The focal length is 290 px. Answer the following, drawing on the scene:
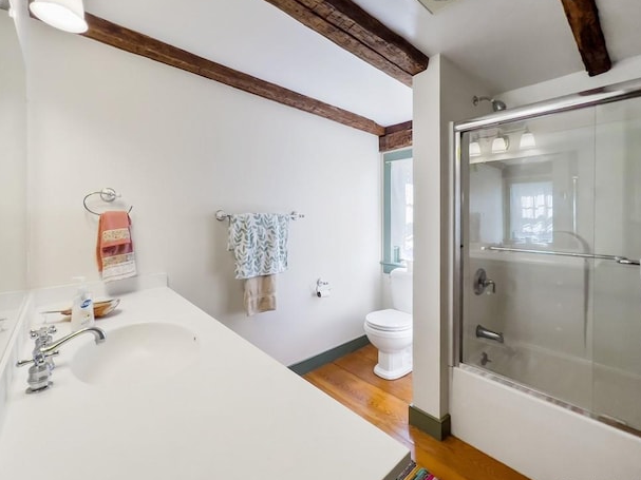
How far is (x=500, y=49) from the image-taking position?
1.51 metres

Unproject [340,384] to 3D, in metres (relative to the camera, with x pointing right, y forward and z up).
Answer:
(0.15, 2.15, -1.08)

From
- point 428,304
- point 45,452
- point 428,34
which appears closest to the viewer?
point 45,452

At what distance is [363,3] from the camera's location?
3.89 ft

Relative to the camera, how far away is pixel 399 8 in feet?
4.01

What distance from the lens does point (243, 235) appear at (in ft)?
6.00

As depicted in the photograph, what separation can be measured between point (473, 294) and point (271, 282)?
1.29m

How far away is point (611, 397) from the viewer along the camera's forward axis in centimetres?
153

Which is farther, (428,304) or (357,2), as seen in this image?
(428,304)

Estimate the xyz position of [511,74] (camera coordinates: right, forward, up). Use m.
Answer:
(1.16, 1.76, 1.00)

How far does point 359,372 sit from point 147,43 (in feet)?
8.36

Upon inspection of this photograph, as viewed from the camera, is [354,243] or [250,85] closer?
[250,85]

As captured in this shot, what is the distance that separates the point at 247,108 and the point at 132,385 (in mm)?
1728

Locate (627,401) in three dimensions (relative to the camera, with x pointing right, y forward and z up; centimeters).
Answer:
(158, 151, -83)

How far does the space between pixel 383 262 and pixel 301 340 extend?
114 cm

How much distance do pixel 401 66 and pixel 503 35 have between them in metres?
0.48

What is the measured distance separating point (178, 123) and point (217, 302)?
1094 mm

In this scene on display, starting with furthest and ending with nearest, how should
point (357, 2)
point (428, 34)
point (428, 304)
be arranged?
point (428, 304) → point (428, 34) → point (357, 2)

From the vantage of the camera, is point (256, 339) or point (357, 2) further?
point (256, 339)

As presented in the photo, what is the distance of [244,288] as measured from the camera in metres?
1.92

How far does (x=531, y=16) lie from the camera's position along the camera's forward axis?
4.15 feet

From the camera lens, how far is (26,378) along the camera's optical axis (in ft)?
2.44

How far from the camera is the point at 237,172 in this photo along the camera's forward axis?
74.3 inches
